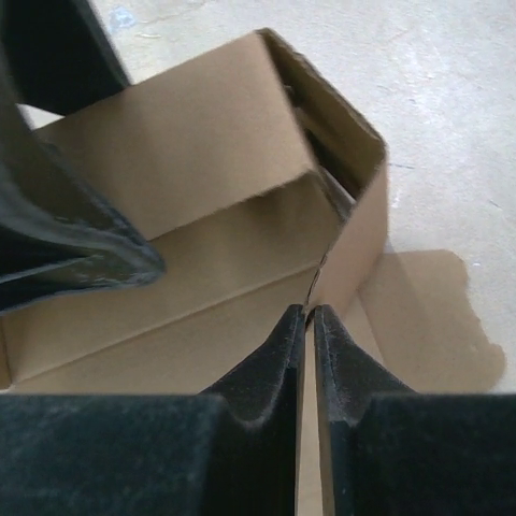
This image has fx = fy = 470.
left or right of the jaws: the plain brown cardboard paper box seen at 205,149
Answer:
Left.
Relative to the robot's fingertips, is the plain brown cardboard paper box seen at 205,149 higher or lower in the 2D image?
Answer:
Higher.
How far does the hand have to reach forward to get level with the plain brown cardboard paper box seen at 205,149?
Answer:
Roughly 2.6 centimetres.
